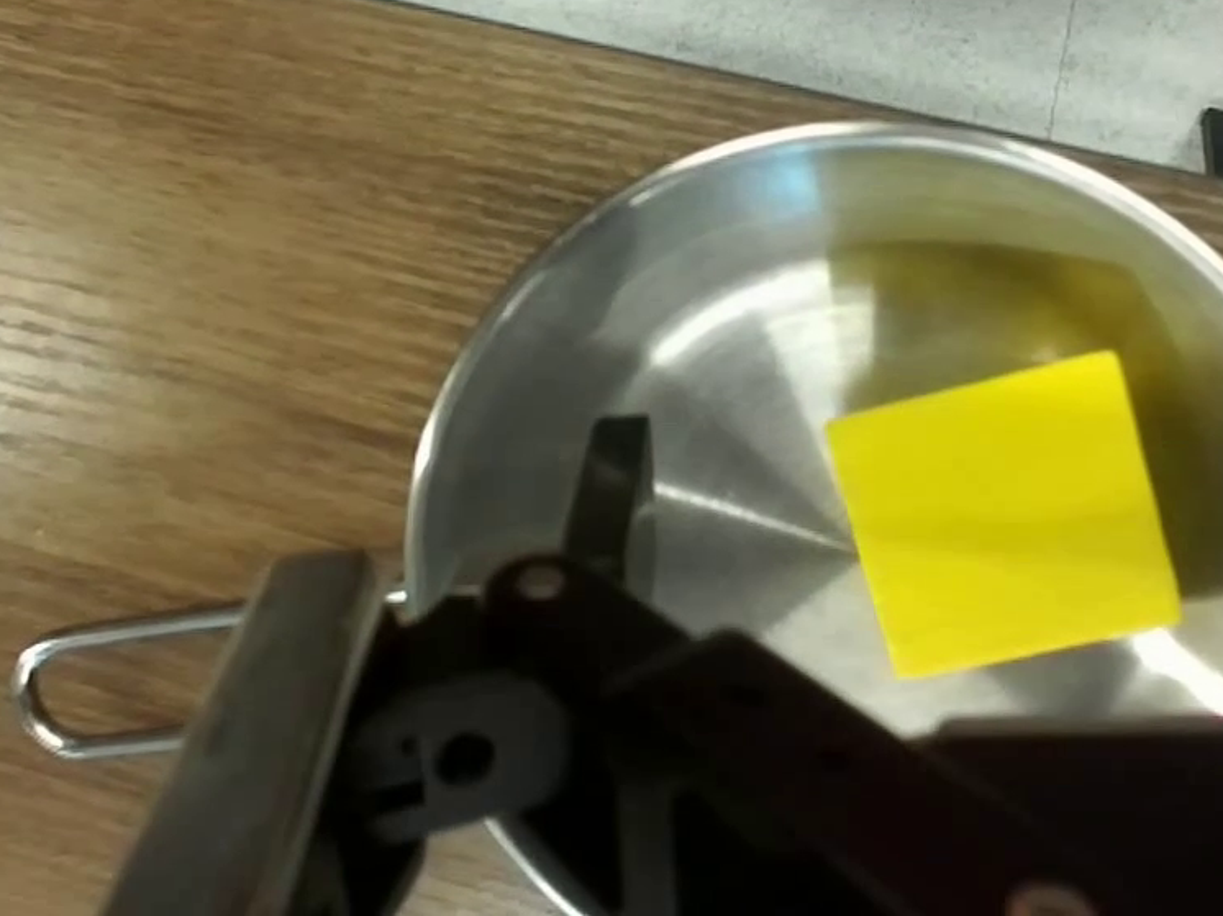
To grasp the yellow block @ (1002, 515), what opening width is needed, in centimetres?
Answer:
4.3 centimetres.
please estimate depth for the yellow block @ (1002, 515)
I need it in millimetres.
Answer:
169 millimetres.
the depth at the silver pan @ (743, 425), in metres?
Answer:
0.191 metres.
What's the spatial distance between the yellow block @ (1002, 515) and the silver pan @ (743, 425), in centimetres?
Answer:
4.4 centimetres.
